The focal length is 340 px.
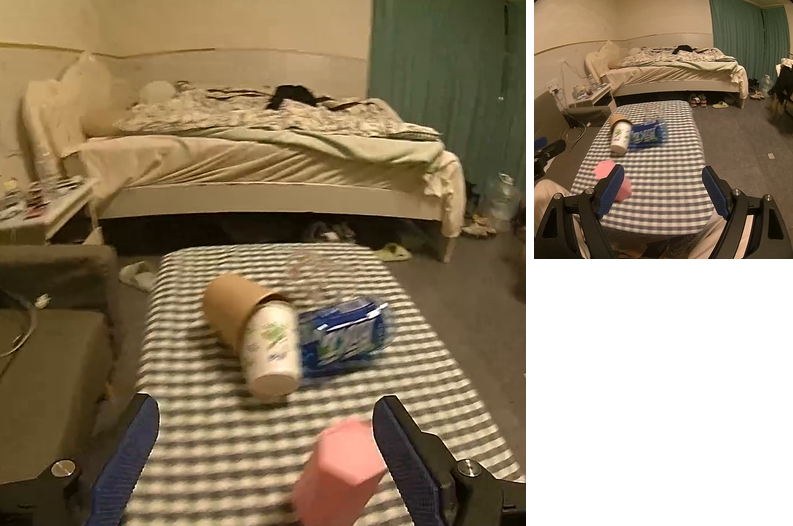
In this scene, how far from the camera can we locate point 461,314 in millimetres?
1348

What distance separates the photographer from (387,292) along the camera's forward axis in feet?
1.732

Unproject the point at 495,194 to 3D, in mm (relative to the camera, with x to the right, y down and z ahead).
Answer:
(1888, -635, 2315)

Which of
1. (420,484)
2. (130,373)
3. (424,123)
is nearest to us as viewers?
(420,484)

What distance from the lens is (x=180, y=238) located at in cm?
174.1

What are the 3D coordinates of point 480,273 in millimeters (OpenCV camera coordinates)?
(1244, 25, 1689)

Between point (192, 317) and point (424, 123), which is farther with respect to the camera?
point (424, 123)

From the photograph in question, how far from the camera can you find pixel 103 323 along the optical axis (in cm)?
80.0

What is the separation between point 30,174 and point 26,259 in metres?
0.845

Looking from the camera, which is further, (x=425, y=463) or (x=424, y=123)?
(x=424, y=123)

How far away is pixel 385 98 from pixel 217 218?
209.3 centimetres

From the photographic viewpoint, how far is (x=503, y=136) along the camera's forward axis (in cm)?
283.9

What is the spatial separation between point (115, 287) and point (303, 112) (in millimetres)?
1387

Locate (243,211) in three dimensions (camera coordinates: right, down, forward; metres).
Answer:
(-0.088, -0.235, 1.541)

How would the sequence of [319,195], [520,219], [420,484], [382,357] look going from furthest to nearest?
1. [520,219]
2. [319,195]
3. [382,357]
4. [420,484]

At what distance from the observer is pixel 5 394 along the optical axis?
20.82 inches

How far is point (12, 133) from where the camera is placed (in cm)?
113.0

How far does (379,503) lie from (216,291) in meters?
0.288

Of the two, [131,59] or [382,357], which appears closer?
[382,357]

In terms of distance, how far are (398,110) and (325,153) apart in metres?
1.921

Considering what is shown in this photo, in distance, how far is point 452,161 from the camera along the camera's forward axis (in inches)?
58.72

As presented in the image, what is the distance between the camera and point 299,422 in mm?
316

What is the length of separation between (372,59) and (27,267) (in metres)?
3.020
